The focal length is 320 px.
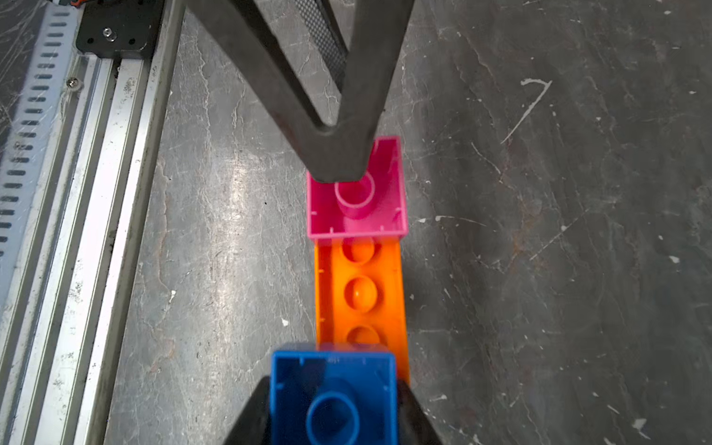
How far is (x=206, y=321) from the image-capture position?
0.240 m

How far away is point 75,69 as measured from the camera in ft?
0.901

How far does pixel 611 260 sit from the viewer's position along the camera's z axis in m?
0.248

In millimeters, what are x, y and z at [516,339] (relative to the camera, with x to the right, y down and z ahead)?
(115, 79, 238)

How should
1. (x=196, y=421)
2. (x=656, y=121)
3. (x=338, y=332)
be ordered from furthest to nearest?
1. (x=656, y=121)
2. (x=196, y=421)
3. (x=338, y=332)

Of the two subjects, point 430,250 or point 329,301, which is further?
point 430,250

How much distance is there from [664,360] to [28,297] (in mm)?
479

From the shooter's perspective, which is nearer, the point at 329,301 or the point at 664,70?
the point at 329,301

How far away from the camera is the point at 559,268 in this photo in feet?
0.811

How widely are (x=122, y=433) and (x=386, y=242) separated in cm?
25.6

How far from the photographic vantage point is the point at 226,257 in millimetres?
249

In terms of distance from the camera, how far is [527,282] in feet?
0.806

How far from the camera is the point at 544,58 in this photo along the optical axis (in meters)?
0.278

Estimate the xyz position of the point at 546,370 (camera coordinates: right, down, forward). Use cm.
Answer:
(13.4, 9.7, 23.5)

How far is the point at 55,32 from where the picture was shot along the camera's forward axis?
11.14 inches

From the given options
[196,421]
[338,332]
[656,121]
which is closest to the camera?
[338,332]

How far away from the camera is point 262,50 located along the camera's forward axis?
67mm

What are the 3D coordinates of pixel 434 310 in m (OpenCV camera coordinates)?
(0.058, 0.061, 0.242)

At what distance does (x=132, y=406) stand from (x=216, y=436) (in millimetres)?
67

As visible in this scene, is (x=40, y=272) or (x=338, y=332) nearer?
(x=338, y=332)

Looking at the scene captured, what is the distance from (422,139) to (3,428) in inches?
15.07

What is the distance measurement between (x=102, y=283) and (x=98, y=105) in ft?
0.492

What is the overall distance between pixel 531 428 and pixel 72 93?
1.478 ft
